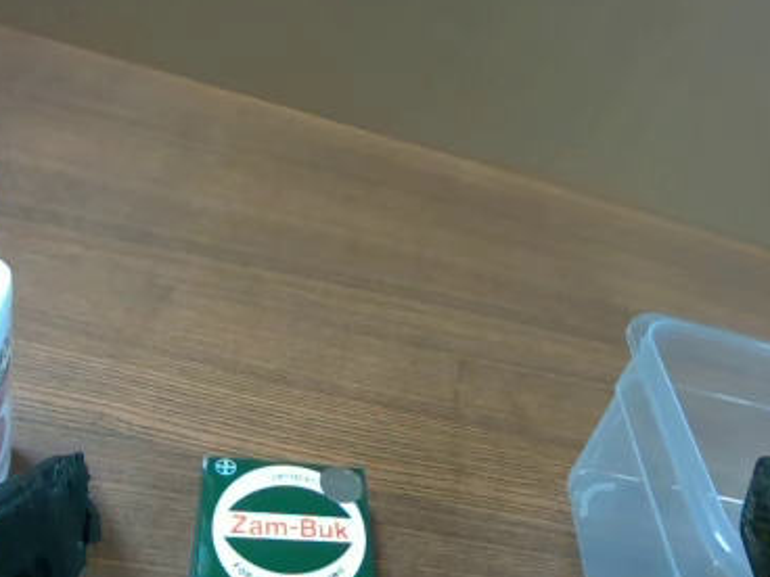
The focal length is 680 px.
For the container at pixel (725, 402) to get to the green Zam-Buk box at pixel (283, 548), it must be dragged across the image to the left.
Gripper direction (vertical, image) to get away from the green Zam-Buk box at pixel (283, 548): up.
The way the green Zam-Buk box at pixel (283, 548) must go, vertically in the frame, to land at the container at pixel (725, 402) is up.
